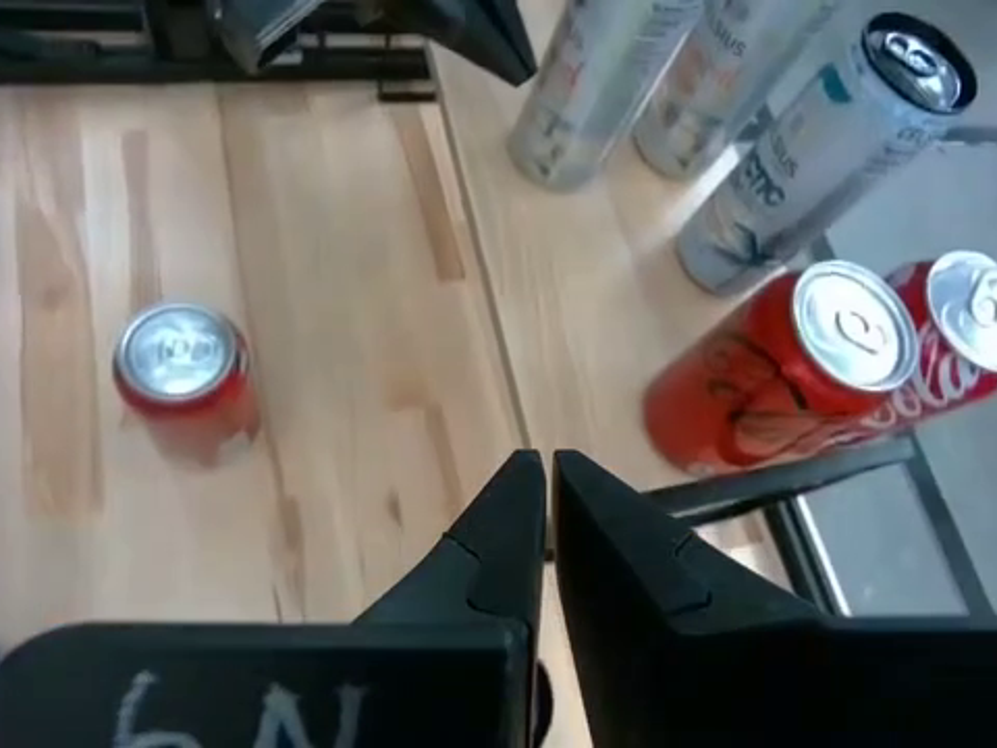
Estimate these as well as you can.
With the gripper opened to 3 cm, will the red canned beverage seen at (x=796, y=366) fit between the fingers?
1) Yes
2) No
2

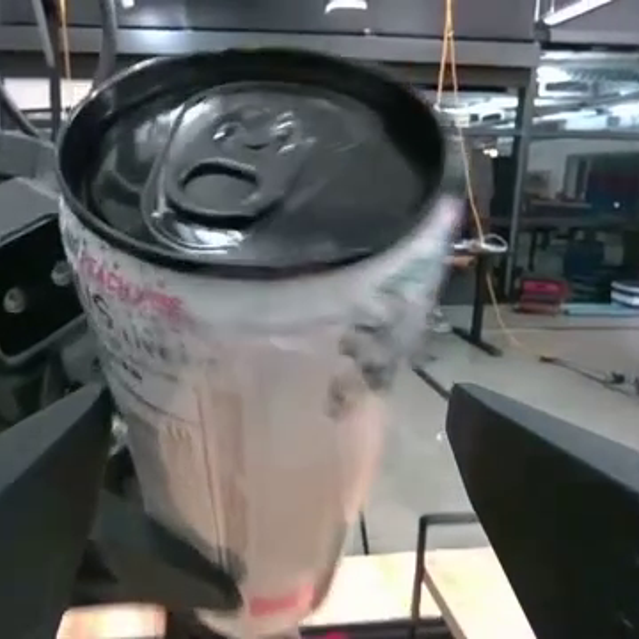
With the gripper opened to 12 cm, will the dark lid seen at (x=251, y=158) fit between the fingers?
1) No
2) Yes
2

